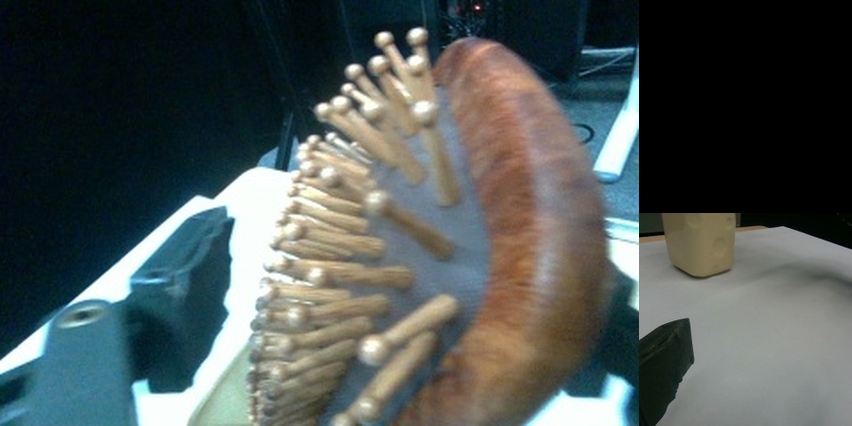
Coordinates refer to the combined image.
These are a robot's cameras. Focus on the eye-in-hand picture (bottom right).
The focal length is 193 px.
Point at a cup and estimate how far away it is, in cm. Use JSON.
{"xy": [701, 243], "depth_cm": 26.0}
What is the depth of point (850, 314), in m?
0.28
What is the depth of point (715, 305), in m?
0.25
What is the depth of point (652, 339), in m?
0.07
